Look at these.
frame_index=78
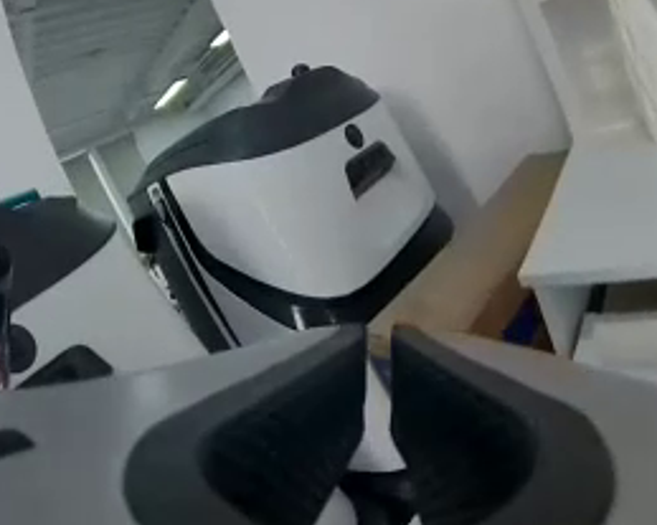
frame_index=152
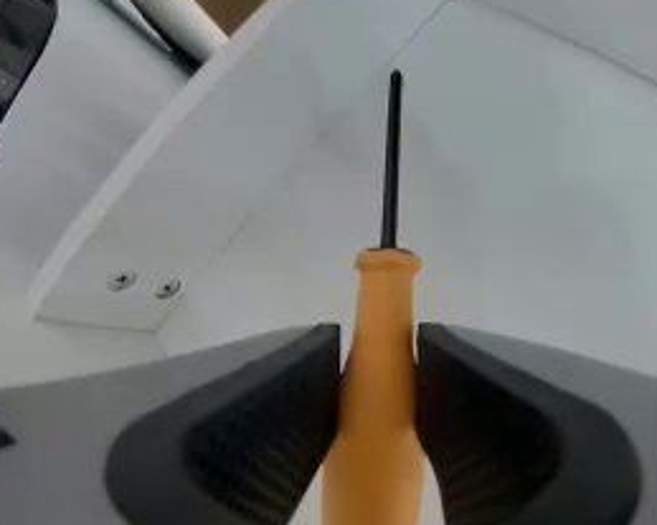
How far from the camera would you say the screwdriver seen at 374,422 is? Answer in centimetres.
11.5 cm
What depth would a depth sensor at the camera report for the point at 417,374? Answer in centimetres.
11.6 cm
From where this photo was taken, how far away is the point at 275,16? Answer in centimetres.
13.8 cm
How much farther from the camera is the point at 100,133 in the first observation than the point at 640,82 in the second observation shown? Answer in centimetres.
538.6 cm
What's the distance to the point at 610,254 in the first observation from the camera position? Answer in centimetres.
31.1 cm
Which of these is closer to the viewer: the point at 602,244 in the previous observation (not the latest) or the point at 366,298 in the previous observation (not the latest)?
the point at 602,244 in the previous observation (not the latest)
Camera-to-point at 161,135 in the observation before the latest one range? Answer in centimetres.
624.2 cm
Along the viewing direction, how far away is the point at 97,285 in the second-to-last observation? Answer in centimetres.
50.1 cm
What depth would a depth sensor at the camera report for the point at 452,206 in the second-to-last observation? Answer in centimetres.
111.0 cm
